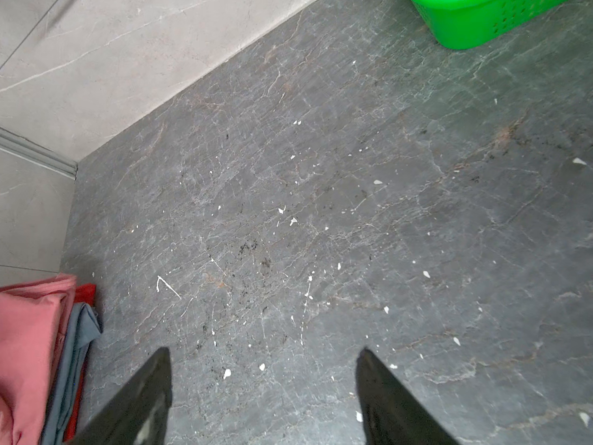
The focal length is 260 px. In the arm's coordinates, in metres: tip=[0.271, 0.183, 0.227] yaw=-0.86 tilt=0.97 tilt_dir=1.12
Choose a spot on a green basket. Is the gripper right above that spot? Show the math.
Green basket: pixel (468, 15)
Spot straight below the gripper: (369, 337)
Offset right in the picture ~ 0.140 m
Offset up in the picture ~ 0.262 m
Picture right, in the arm's axes = (cos(yaw), sin(yaw)) = (cos(-0.86), sin(-0.86)) = (0.652, -0.758)
Picture up, in the arm's axes = (-sin(yaw), cos(yaw)) = (0.758, 0.652)
Move = offset right * picture right + offset up * picture up = 0.140 * (0.652, -0.758) + 0.262 * (0.758, 0.652) = (0.290, 0.065) m
New position = tip + move = (0.271, 0.183) + (0.290, 0.065) = (0.561, 0.248) m
Length of the move = sqrt(0.290**2 + 0.065**2) = 0.297 m
Lined up (within 0.02 m)? 0.297 >= 0.02, so no
